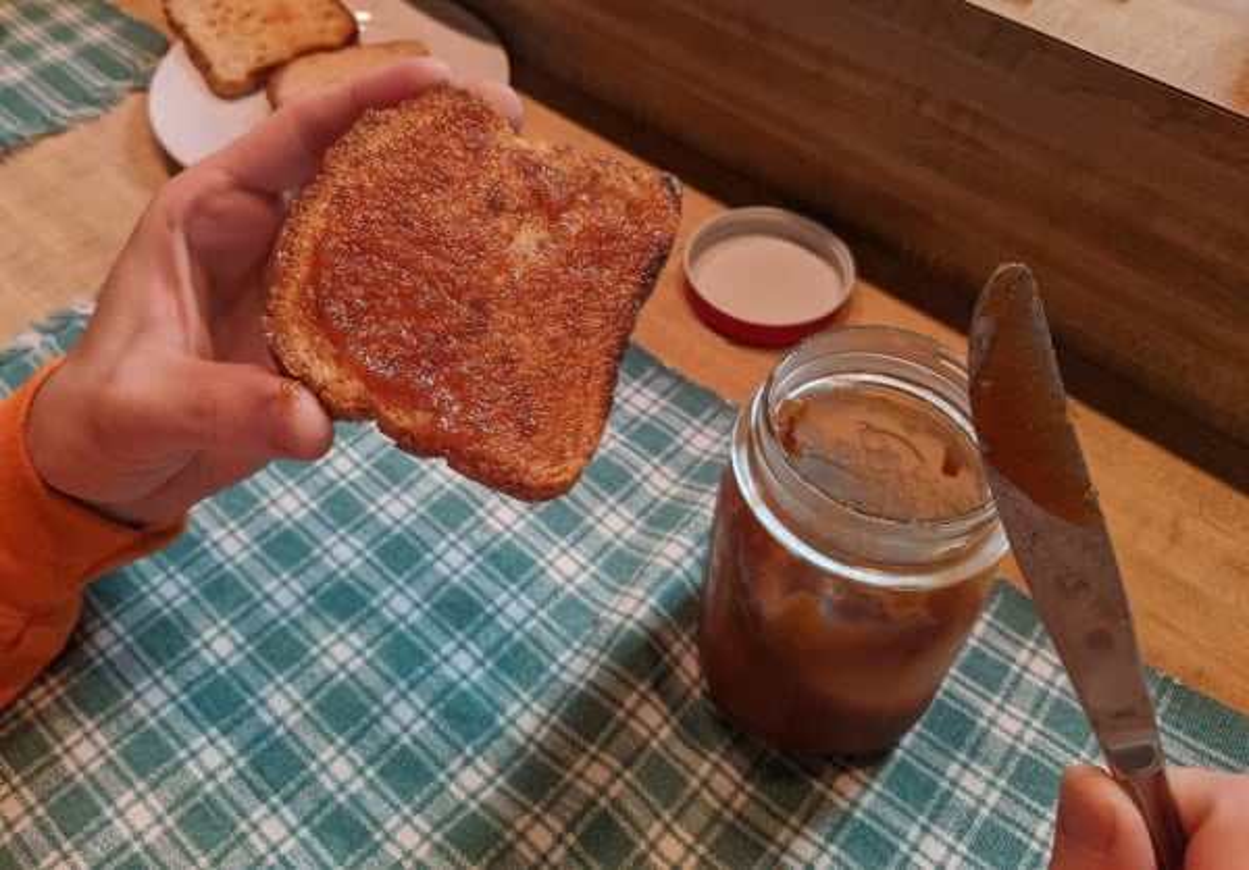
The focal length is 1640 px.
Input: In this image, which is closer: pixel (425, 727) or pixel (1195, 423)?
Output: Pixel (425, 727)
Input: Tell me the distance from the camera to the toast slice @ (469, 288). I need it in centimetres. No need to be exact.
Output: 44 cm
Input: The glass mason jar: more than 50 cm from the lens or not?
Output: No
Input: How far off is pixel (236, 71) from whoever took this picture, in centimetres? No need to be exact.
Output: 66 cm
